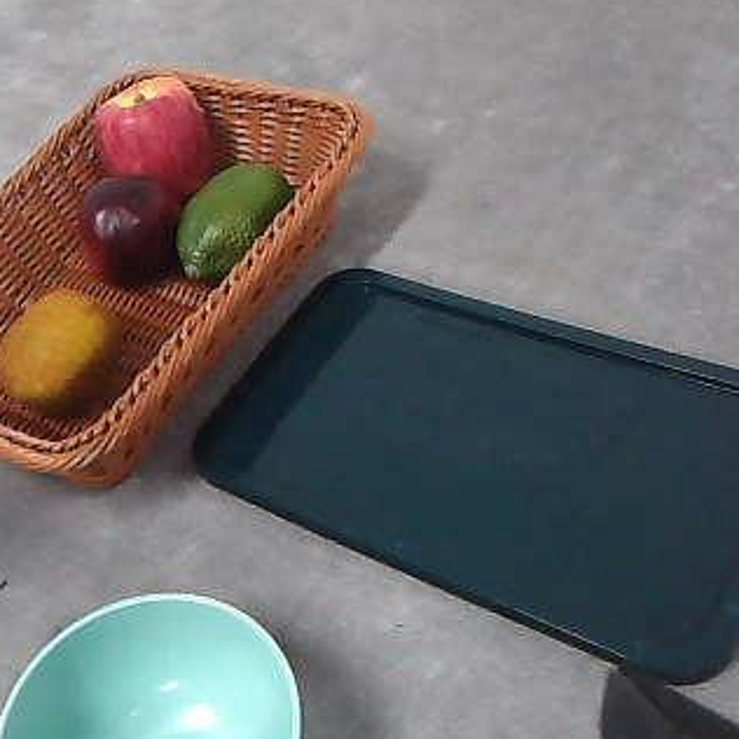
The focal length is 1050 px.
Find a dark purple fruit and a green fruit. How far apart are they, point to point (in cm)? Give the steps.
Dark purple fruit: at (129, 223), depth ≈ 58.3 cm
Green fruit: at (232, 218), depth ≈ 56.8 cm
Gap in the image plane ≈ 5.7 cm
Depth gap = 58.3 - 56.8 = 1.5 cm
Total distance = √(gap in the image plane² + depth gap²) = √(5.7² + 1.5²) = 5.9 cm
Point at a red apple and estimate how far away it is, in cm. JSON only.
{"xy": [157, 132], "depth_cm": 61.2}
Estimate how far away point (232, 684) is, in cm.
43.2
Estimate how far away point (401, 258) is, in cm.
60.0
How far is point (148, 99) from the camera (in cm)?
61.6
